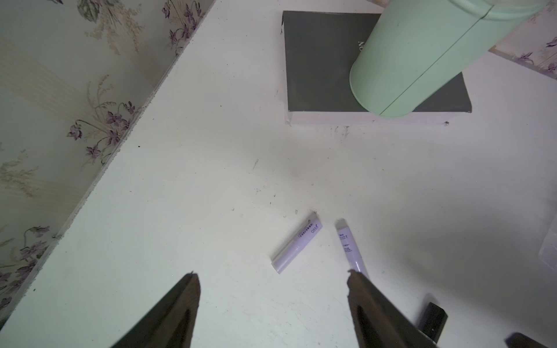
Measured along the approach axis, the fingertips are short of the mint-green pen cup by 5.4 in.
Getting the TCP in line with the mint-green pen cup takes 5.2 in to the right and 4.2 in up.
